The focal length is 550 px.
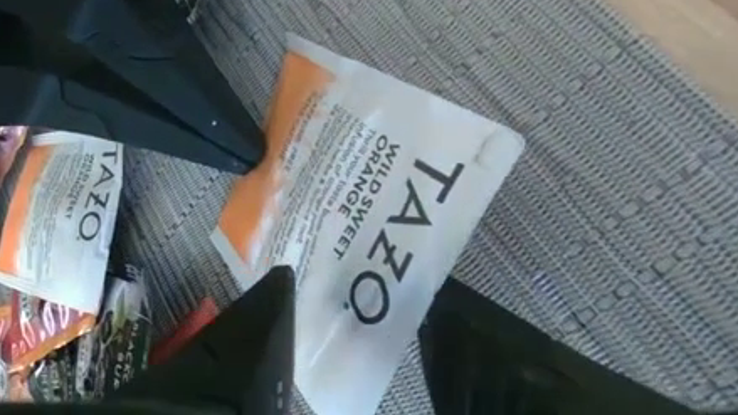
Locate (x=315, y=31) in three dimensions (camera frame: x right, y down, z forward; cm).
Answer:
(-1.4, -4.5, 13.7)

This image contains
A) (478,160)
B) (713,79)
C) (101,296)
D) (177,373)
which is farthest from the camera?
(101,296)

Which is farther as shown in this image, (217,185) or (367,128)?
(217,185)

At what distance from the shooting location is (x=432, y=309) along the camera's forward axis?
3.89 inches

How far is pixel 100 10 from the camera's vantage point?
0.13m

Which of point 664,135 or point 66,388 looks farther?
point 66,388

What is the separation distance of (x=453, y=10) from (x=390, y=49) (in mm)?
16

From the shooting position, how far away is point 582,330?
0.311 feet

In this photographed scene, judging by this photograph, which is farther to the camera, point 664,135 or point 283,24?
point 283,24

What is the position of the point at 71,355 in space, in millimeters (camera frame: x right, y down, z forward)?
(-108, 54, 187)

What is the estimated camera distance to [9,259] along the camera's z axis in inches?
8.23

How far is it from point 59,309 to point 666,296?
0.19 meters

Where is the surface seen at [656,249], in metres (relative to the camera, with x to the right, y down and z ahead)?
(0.044, 0.007, 0.090)

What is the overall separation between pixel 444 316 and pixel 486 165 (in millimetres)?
33

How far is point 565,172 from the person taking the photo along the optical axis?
0.10m

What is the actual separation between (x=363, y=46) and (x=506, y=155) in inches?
1.72

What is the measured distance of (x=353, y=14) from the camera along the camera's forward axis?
129 millimetres

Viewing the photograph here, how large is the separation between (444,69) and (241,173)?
65mm

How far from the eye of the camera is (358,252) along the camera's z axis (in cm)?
12.4

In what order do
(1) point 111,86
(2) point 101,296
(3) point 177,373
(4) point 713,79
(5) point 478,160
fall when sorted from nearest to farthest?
(3) point 177,373 < (4) point 713,79 < (5) point 478,160 < (1) point 111,86 < (2) point 101,296

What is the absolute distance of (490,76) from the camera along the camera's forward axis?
0.11 metres

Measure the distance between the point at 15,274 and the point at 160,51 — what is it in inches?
5.13

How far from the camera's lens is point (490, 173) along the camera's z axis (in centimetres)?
10.8
